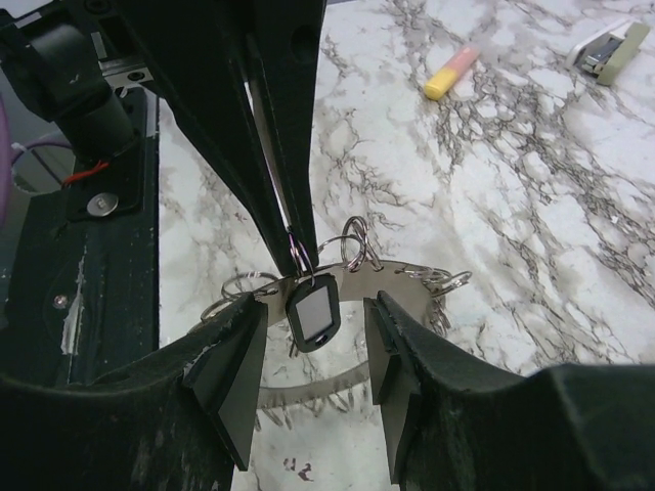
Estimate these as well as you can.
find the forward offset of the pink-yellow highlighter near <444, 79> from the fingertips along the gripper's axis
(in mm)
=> Something like 349 mm.
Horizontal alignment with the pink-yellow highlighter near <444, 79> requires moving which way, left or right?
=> My answer: right.
